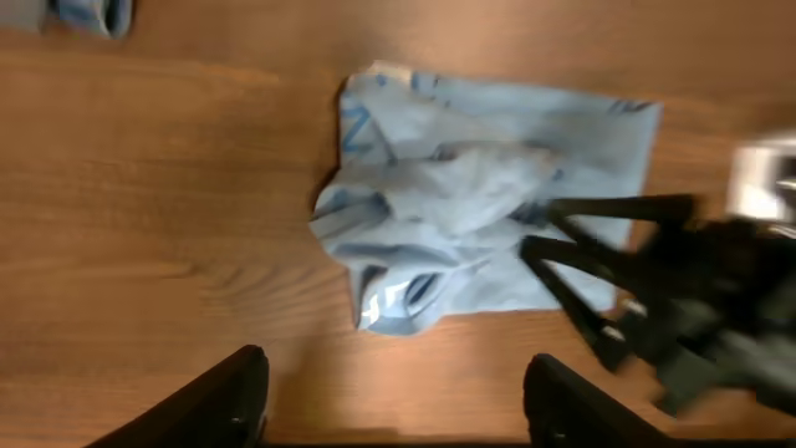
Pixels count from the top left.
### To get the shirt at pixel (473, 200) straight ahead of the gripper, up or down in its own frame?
down

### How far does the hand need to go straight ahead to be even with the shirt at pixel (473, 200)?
6.8 in

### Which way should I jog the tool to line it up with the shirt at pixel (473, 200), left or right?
right

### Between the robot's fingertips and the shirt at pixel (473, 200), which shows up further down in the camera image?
the robot's fingertips

